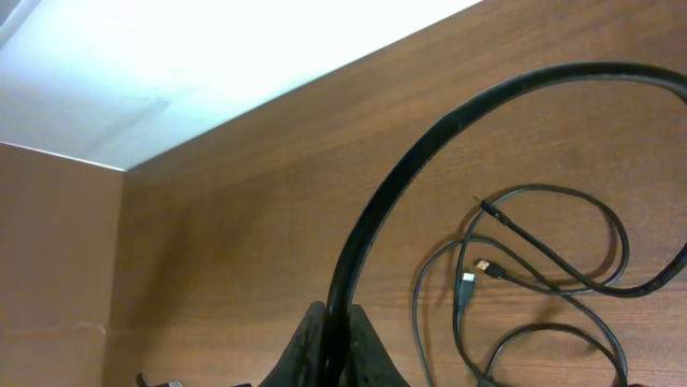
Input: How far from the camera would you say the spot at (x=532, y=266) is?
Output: About 16.0 in.
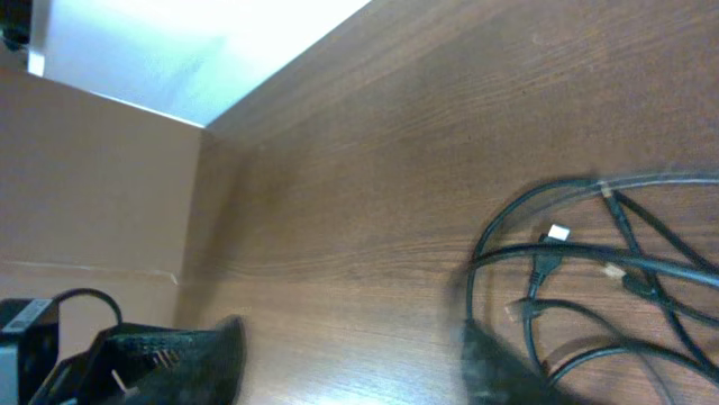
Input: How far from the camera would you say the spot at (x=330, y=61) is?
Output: About 23.9 in.
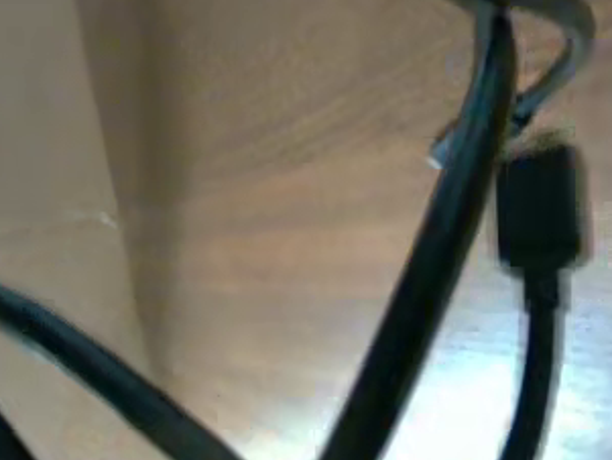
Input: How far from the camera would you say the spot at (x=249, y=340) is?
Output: About 25.7 in.
